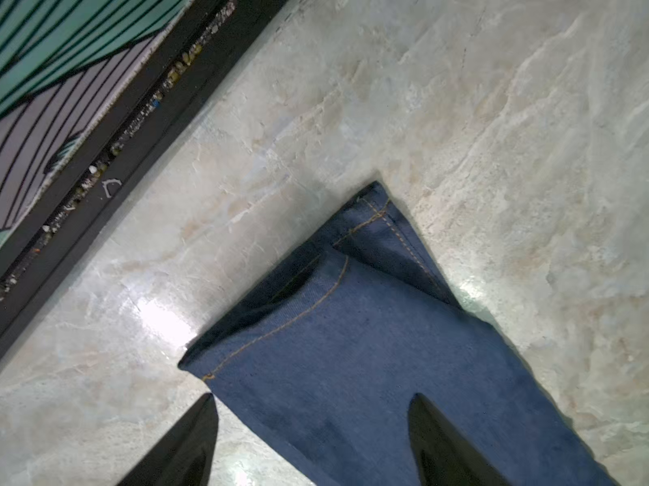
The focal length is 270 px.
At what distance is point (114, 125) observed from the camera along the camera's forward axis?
0.175 metres

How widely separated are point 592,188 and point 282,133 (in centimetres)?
22.8

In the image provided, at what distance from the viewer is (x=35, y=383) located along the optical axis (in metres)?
0.152

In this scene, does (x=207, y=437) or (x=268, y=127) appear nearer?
(x=207, y=437)

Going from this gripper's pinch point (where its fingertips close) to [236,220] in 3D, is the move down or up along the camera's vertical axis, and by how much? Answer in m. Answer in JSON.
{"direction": "up", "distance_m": 0.066}

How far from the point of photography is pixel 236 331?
0.515 ft

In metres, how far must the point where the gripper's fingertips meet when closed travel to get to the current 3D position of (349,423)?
0.139

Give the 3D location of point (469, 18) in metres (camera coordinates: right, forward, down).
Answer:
(0.082, 0.162, -0.119)

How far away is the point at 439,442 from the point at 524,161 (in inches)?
7.37

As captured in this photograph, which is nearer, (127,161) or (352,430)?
(127,161)

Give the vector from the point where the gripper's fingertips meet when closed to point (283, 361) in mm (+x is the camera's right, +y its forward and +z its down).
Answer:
(-22, 84, 19)

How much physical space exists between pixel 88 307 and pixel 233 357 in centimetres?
8.6

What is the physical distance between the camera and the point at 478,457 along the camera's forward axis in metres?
0.066

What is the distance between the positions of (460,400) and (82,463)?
280 millimetres

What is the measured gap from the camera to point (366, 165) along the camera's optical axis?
6.61 inches

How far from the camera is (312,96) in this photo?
5.99 inches

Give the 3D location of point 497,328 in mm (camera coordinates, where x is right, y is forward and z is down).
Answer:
(136, 222, 64)

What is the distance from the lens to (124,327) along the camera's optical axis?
15.7 cm

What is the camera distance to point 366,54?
0.153 metres

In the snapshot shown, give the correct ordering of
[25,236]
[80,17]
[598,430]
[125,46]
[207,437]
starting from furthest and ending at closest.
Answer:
1. [598,430]
2. [25,236]
3. [125,46]
4. [80,17]
5. [207,437]

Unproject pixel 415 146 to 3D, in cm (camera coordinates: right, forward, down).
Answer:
(5.6, 17.2, -5.5)

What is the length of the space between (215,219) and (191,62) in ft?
0.349

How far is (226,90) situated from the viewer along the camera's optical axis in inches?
5.62

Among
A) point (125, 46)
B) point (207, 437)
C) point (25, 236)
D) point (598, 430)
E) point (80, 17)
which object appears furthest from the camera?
point (598, 430)

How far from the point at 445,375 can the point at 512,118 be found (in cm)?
17.8

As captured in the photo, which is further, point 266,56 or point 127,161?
point 127,161

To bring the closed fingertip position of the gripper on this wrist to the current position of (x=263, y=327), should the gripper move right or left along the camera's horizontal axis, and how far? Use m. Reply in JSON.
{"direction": "left", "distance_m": 0.031}
